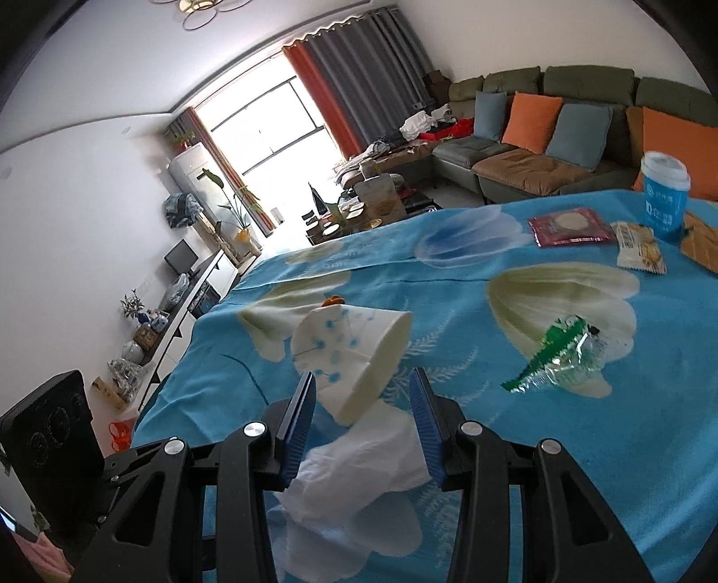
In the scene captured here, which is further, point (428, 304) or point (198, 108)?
point (198, 108)

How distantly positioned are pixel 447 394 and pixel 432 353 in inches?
1.46

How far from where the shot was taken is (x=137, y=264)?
189.2 cm

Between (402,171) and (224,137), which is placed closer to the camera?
(402,171)

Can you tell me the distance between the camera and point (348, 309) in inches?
8.48

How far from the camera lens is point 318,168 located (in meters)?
3.668

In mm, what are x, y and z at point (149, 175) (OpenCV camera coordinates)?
(-2536, -1611, 2248)

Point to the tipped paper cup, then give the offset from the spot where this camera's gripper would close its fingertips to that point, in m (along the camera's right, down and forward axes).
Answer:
(355,354), offset (-0.006, -0.006, 0.059)

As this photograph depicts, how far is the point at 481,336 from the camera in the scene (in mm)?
183

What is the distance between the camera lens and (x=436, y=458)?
72 mm

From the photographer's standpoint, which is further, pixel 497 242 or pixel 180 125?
pixel 180 125

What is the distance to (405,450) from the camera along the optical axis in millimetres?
141

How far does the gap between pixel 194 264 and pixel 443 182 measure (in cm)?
271.5

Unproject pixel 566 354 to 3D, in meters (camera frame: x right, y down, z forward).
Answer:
(0.112, 0.024, 0.120)

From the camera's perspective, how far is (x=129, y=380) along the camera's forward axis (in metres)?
1.336

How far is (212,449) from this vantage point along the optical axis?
0.232 ft

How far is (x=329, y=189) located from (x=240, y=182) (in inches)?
50.23

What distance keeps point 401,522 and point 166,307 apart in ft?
8.519
